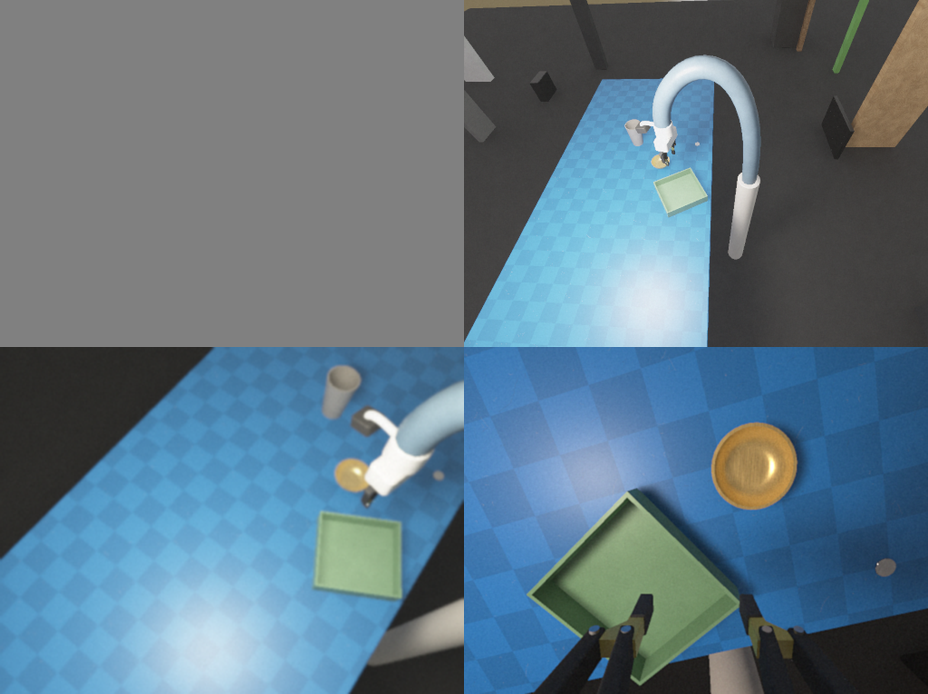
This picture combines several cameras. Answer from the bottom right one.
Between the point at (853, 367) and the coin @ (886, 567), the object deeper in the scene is the coin @ (886, 567).
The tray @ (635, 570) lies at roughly 26.4 cm from the camera.
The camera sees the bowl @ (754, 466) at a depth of 23.3 cm.
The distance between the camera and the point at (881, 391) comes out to 21.9 cm.
